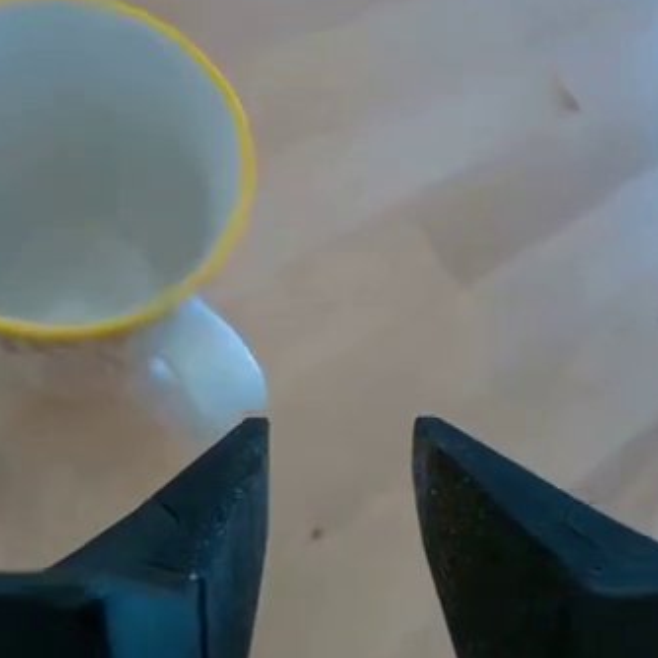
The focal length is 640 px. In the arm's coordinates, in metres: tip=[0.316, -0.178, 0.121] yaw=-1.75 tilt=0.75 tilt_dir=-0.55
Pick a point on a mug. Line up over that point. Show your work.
Mug: pixel (69, 270)
Where the gripper would land: (192, 500)
Gap right in the picture ≈ -0.049 m
Gap up in the picture ≈ 0.082 m
Picture right, in the arm's axes = (cos(yaw), sin(yaw)) = (cos(-1.75), sin(-1.75)) = (-0.178, -0.984)
Picture up, in the arm's axes = (-sin(yaw), cos(yaw)) = (0.984, -0.178)
Move = gap right * picture right + gap up * picture up = -0.049 * (-0.178, -0.984) + 0.082 * (0.984, -0.178) = (0.089, 0.034) m
New position = tip + move = (0.316, -0.178) + (0.089, 0.034) = (0.405, -0.144) m
Length of the move = sqrt(0.089^2 + 0.034^2) = 0.095 m
Already lined up (within 0.02 m)? 0.095 >= 0.02, so no
